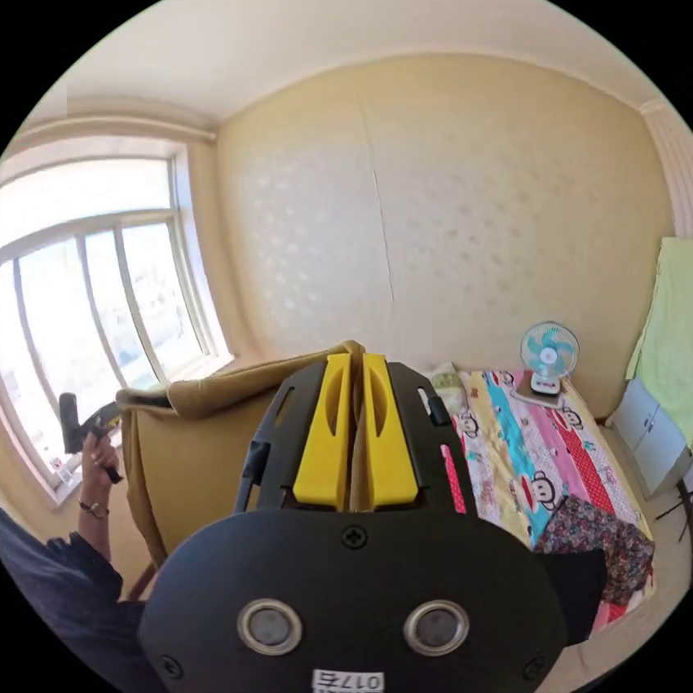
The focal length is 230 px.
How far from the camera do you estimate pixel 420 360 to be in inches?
61.57

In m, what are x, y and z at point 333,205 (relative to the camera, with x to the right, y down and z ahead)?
(-0.095, -0.929, 1.367)

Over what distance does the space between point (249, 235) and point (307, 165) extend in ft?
2.336

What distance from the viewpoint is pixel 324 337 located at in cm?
176.5

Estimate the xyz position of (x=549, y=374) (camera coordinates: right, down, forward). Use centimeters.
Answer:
(119.2, 14.2, 101.5)

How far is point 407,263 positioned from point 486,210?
593 mm

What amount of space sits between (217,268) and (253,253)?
13.79 inches

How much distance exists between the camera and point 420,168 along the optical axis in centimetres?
109.7

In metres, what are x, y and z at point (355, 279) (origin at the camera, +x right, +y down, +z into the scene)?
(0.055, -0.454, 1.513)

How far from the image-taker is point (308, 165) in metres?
1.300

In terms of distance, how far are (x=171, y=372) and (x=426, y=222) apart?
6.791ft

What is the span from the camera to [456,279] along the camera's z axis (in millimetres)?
1279

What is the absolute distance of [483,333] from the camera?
1.329m

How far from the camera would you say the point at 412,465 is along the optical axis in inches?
2.46

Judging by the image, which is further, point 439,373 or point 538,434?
point 439,373

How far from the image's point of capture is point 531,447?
2.566 ft

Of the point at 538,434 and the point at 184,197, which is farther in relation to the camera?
the point at 184,197

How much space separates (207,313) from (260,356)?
61.2 centimetres

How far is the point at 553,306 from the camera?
1.080m

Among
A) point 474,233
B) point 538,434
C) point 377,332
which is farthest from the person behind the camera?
point 377,332

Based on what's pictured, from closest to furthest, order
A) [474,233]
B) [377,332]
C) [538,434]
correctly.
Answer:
[538,434] → [474,233] → [377,332]

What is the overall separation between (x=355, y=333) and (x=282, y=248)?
2.786ft
